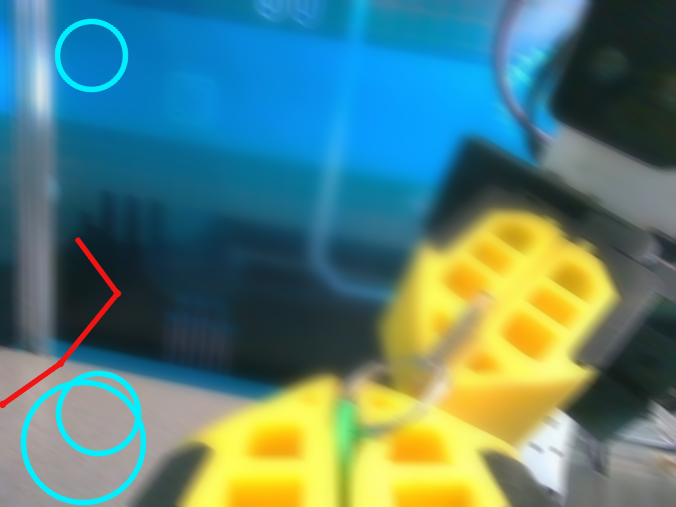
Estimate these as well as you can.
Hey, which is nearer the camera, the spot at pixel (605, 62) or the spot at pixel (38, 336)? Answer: The spot at pixel (605, 62)
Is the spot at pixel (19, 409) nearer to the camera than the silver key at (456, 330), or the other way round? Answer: The silver key at (456, 330)
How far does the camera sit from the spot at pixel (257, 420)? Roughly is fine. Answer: Approx. 0.07 m
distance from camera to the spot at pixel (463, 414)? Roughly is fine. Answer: Approx. 0.09 m
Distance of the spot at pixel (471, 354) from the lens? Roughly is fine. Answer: Approx. 0.09 m
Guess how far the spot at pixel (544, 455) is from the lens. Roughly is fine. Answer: Approx. 0.40 m
